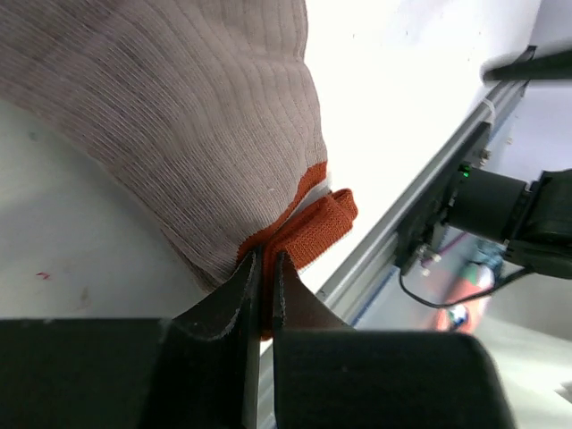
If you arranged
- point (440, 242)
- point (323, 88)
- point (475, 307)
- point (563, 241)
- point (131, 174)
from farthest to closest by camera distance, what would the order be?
point (475, 307) > point (440, 242) > point (563, 241) > point (323, 88) > point (131, 174)

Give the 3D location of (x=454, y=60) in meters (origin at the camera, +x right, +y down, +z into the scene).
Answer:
(0.127, -0.117, 0.259)

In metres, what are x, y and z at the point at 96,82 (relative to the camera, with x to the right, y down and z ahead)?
(-0.043, -0.031, 0.079)

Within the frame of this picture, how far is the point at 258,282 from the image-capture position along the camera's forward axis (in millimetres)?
109

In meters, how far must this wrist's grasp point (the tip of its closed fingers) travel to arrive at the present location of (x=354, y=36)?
0.104

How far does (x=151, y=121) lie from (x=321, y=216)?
0.285 ft

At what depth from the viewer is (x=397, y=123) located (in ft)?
0.725

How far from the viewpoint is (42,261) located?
0.088 meters

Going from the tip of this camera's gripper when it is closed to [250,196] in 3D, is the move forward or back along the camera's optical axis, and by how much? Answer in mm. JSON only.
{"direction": "back", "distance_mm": 30}

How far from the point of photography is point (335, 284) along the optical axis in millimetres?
239

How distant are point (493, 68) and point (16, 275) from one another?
13.8 cm

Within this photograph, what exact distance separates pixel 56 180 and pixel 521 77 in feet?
0.406

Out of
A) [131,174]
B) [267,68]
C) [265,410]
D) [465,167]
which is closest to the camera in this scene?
[265,410]

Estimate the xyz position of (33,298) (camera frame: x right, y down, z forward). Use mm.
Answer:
(-65, 21, 89)

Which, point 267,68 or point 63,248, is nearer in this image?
point 63,248

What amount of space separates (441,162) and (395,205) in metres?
0.082

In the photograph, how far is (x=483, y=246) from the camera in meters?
0.720

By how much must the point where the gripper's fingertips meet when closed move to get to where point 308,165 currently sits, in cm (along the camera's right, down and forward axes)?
(1.6, -4.0, 0.1)

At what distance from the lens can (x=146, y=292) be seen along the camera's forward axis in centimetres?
11.7

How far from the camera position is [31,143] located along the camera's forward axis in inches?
3.04

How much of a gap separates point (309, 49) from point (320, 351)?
128mm

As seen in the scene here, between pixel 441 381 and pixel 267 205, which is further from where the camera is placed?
pixel 267 205

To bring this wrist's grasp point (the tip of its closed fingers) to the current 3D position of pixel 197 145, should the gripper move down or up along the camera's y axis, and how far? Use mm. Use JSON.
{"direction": "up", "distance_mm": 38}

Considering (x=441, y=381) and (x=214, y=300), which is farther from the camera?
(x=214, y=300)

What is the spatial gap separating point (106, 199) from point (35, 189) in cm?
1.7

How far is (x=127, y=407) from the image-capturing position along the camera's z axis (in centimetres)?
2.9

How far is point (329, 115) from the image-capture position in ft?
0.529
